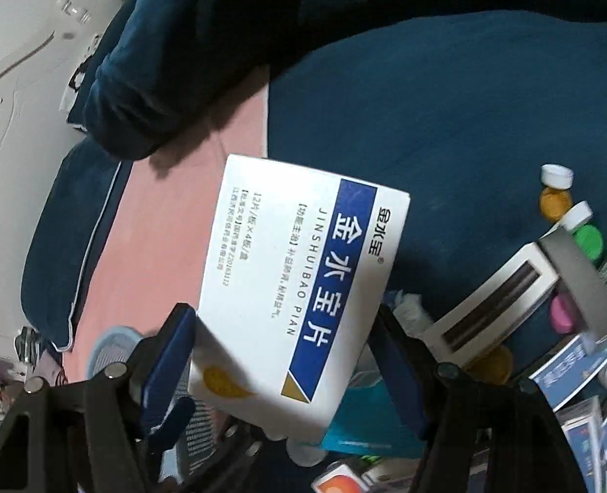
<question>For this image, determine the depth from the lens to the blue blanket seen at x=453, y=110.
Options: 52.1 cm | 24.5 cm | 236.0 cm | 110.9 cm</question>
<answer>24.5 cm</answer>
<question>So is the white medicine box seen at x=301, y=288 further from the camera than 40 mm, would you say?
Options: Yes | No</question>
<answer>Yes</answer>
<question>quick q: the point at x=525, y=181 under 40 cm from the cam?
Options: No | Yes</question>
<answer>Yes</answer>
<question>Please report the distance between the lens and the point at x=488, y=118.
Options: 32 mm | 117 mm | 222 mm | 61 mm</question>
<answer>222 mm</answer>
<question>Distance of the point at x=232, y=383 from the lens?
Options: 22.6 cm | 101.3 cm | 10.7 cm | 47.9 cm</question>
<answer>10.7 cm</answer>
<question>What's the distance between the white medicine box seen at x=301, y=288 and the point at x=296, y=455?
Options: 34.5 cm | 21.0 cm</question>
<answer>21.0 cm</answer>
